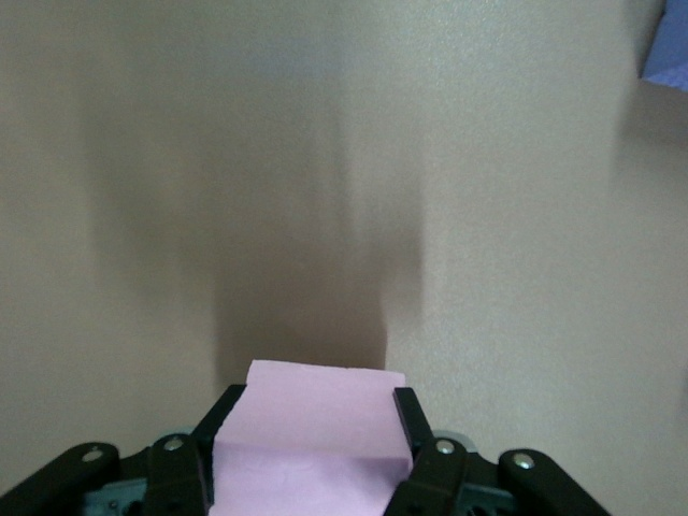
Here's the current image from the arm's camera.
When you look at this picture and think about how far things are from the camera, which would you say is nearer, point (354, 58) or the pink block @ (312, 431)? the pink block @ (312, 431)
Measured from the camera, is point (249, 481) farther than the purple block @ (669, 48)? (yes/no) no
Is point (532, 331) nearer the camera than point (467, 453) is? (yes/no) no
please estimate depth for point (330, 295) 0.188 m
At what distance from the camera does point (174, 301) appear? 0.192 m
What depth does the camera see point (14, 387) at? 0.202 m
